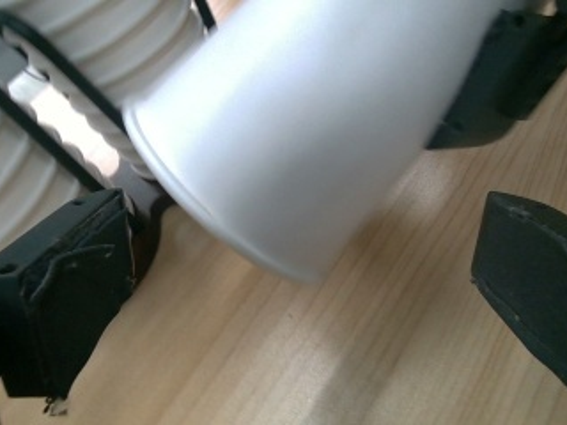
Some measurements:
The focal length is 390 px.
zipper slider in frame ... No
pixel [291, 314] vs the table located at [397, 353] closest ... The table located at [397, 353]
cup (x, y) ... [293, 140]
